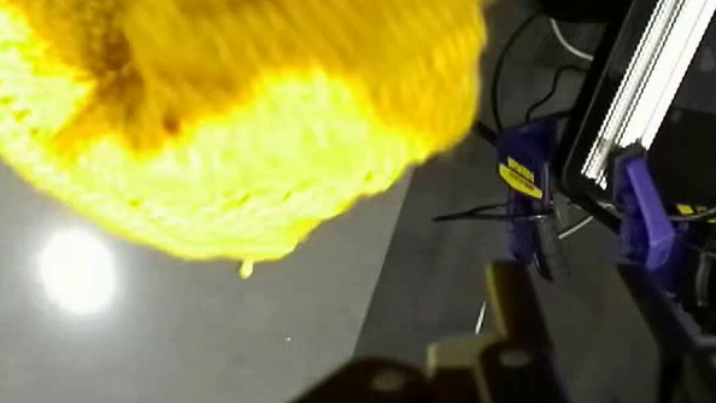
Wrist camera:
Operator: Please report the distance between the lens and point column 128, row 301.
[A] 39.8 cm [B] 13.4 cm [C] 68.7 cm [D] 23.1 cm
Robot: A
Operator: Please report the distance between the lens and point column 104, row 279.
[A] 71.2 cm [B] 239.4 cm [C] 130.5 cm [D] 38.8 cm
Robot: D
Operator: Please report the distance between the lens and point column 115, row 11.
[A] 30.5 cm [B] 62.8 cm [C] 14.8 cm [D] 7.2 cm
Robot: A
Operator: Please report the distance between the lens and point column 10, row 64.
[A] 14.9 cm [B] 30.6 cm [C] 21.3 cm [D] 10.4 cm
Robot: B
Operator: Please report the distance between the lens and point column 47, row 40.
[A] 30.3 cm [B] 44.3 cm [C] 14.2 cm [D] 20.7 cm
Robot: A
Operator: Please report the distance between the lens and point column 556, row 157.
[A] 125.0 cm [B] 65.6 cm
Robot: B
